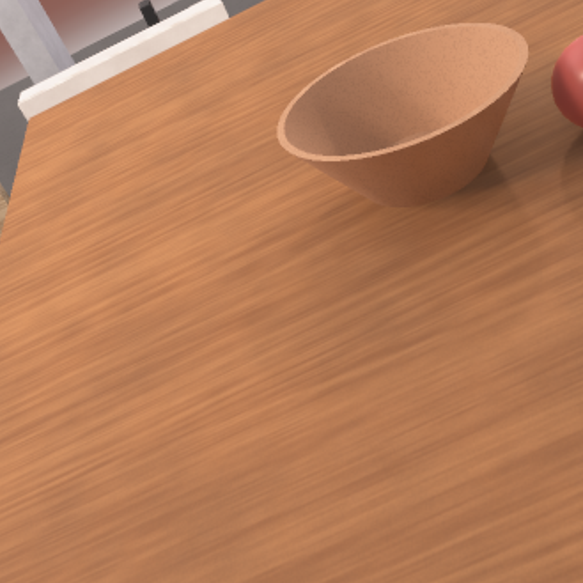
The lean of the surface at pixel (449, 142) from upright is 31°.
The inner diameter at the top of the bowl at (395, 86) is 4 in.
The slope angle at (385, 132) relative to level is 59°.
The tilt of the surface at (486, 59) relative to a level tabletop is 59°.
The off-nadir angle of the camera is 55°.
